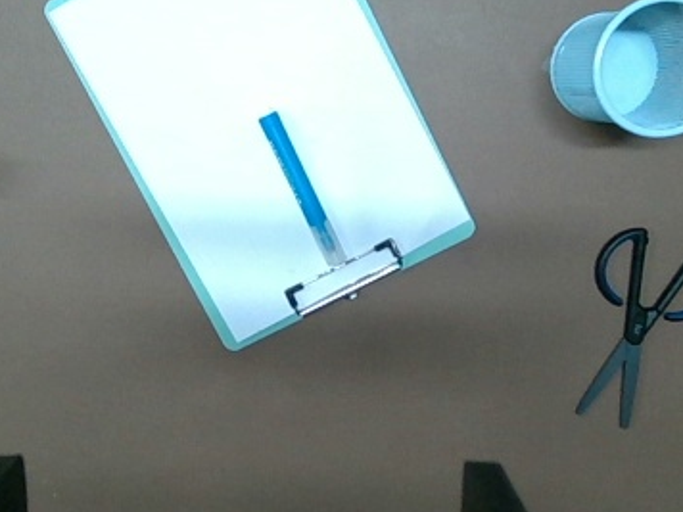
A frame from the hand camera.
gripper approach offset of the blue marker near (271, 125) ... 41.1 centimetres.
vertical aim offset for the blue marker near (271, 125), gripper frame ... 7.7 centimetres up.
